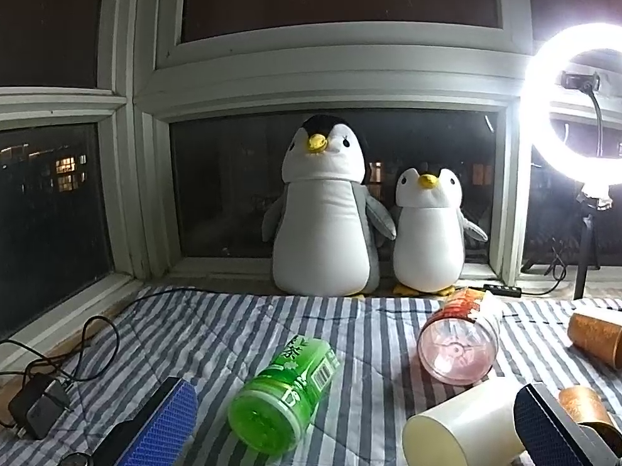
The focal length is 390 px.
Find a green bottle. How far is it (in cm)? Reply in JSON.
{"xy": [286, 392], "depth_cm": 30.1}
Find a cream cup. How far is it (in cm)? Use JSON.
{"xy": [465, 439], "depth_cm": 23.5}
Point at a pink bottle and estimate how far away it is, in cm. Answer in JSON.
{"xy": [458, 345], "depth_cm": 38.5}
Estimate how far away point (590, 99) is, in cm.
53.4
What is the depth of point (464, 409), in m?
0.261
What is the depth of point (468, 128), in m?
0.656
